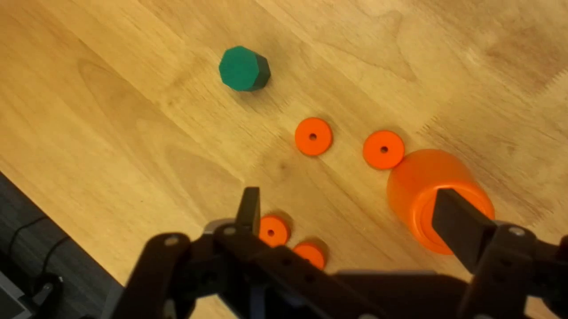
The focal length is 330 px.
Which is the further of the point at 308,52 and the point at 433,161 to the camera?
the point at 308,52

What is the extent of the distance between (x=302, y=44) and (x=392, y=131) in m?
0.119

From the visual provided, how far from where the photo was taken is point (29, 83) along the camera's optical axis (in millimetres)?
398

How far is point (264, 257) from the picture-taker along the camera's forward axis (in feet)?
0.305

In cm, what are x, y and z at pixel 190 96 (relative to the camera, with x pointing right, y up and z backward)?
(-10.1, 7.0, -35.0)

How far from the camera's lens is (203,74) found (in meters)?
0.342

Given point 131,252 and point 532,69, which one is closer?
point 532,69

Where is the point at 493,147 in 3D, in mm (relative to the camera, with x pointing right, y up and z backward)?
(186, 12, -291)

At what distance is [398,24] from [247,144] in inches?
7.23

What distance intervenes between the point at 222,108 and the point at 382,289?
286 mm

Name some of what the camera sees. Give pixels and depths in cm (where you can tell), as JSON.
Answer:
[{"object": "upturned orange cup", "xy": [419, 195], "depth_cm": 23.6}, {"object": "green prism", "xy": [239, 68], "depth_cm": 29.2}, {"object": "ring", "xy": [376, 153]}]

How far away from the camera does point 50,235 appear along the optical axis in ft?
4.590

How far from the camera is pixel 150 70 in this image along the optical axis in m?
0.356

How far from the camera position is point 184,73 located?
1.138ft

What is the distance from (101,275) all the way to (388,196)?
1.449 m

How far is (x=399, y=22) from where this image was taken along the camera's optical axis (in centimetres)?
29.0

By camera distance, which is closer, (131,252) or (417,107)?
(417,107)

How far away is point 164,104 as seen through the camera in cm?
35.9
